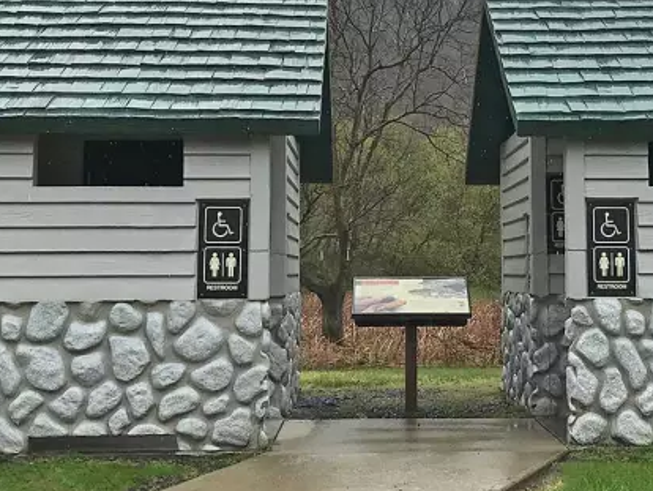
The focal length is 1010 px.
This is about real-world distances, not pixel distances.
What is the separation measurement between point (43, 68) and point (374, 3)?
14.8 metres

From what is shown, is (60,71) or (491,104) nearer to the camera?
(60,71)

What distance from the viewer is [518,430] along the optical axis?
371 inches

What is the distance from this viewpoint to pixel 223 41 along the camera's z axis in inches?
357

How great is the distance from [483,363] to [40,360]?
11179 mm

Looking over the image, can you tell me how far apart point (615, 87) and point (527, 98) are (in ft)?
2.69

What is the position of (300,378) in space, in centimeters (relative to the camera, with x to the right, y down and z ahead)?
(-35, 182, 1420)

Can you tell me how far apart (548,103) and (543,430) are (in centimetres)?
308

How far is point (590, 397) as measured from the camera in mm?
8397

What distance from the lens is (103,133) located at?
8.25 metres

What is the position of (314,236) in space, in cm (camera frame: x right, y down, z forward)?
(-25, -21, 2194)

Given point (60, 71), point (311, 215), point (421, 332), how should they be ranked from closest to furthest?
point (60, 71)
point (421, 332)
point (311, 215)

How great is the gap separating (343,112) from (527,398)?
41.9ft

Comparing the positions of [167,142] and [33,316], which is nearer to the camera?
[33,316]

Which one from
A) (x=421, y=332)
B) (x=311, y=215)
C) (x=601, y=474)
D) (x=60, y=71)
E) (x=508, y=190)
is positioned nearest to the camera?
(x=601, y=474)

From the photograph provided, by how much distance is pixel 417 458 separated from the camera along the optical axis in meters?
8.14

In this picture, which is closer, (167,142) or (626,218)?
(626,218)

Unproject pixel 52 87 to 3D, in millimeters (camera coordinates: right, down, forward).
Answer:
(-2244, -1300, 8416)

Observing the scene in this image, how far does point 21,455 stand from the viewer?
327 inches

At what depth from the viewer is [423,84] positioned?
75.4 feet

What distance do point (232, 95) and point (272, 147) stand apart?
121 cm

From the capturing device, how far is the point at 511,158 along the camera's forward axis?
11.5m

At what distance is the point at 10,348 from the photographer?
328 inches
